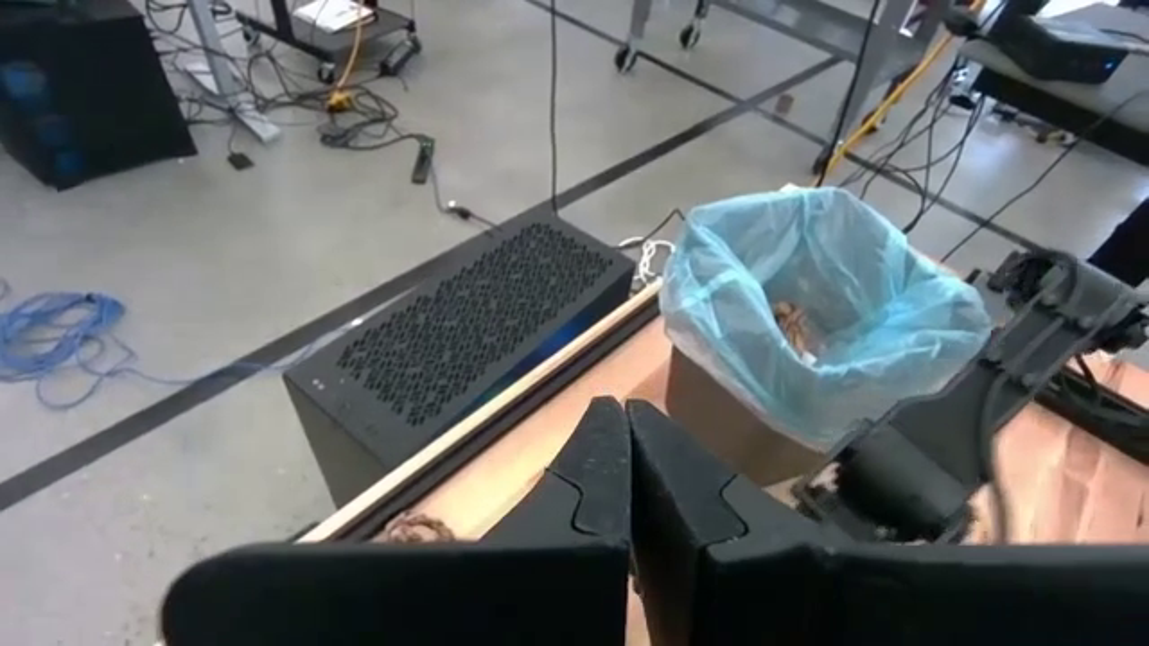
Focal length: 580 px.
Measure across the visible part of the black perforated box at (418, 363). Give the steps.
Physical size ~ 62.1 cm
Opposite edges: (310, 442), (593, 239)
Apparent size = sqrt((593 - 310)**2 + (442 - 239)**2) = 348 px
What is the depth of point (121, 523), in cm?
122.2
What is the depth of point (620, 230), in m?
2.19
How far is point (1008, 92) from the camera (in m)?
0.91
